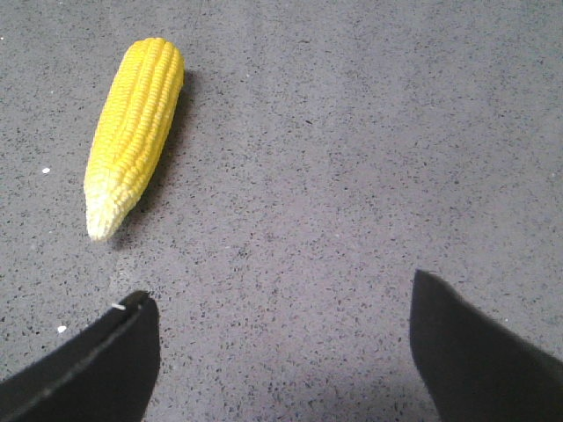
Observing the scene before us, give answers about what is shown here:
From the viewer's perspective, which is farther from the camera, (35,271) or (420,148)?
(420,148)

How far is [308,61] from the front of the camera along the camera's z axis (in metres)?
0.409

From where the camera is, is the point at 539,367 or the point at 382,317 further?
the point at 382,317

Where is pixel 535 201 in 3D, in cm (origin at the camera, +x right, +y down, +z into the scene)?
(18.5, 0.1, 31.5)

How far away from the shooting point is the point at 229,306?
27.4 cm

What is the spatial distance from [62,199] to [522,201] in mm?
337

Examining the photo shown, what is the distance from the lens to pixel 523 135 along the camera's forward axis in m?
0.351

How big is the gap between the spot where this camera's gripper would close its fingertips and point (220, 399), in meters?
0.154

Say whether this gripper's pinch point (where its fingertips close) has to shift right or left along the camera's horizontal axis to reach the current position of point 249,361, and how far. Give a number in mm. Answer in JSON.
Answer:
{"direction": "left", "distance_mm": 20}

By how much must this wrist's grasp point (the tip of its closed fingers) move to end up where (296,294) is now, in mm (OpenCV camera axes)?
(8, 28, 162)

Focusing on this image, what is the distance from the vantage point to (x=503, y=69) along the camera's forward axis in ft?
1.304

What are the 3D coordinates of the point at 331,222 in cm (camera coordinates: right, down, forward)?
(3.7, 1.6, 30.8)

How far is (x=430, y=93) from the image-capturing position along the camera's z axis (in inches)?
15.03

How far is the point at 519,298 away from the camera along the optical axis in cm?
27.4

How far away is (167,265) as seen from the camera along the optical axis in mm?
291

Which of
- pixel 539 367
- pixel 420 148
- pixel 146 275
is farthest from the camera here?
pixel 420 148

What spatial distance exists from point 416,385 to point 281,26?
350 mm

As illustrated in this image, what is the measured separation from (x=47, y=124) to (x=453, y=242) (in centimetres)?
33.4

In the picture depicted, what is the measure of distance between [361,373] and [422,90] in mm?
250

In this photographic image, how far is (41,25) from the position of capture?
0.448m

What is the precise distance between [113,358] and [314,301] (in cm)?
19.8

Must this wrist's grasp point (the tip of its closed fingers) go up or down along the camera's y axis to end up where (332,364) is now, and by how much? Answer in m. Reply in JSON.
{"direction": "down", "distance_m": 0.063}

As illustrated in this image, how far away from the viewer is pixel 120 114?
0.310 m

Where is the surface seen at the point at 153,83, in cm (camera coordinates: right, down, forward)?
(-9.5, -8.9, 33.1)

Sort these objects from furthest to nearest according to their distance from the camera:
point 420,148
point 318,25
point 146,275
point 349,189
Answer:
1. point 318,25
2. point 420,148
3. point 349,189
4. point 146,275

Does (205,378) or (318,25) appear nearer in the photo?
(205,378)

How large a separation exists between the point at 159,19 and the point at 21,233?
0.858 ft
